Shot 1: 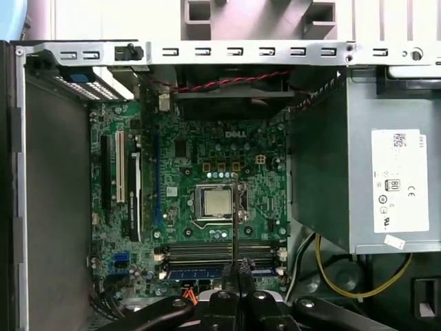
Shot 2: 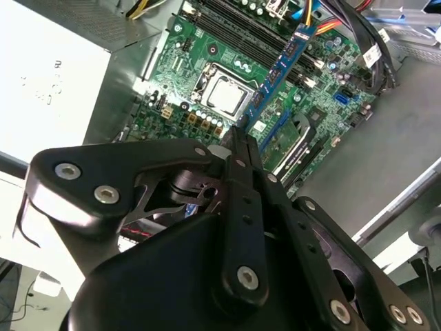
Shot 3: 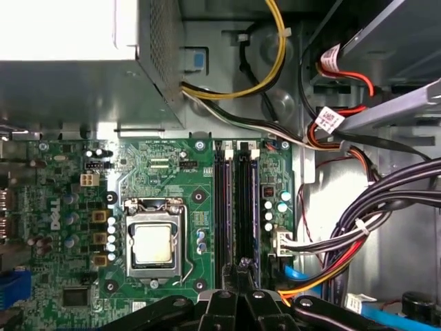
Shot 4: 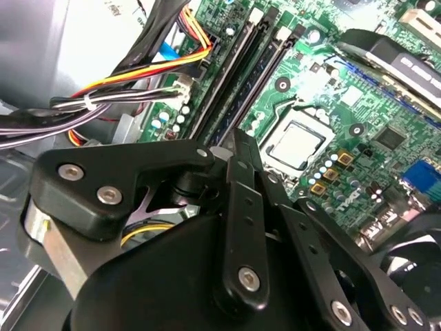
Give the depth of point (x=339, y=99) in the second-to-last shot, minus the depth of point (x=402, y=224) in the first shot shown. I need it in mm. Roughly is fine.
36 mm
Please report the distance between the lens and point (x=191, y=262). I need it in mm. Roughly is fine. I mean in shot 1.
339 mm
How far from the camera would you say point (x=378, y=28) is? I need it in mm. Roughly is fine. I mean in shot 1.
360 mm
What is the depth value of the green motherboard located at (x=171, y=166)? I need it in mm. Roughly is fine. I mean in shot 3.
233 mm
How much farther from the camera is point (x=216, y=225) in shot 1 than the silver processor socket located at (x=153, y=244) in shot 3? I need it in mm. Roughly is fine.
118 mm
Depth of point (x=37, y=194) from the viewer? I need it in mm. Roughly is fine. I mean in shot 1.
240 mm
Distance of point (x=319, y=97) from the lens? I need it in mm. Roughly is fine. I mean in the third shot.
243 mm
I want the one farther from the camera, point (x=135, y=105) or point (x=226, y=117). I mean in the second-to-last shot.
Point (x=226, y=117)
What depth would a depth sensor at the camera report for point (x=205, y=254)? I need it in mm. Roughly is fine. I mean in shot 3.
232 mm
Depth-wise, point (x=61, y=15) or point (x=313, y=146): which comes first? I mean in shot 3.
Point (x=61, y=15)
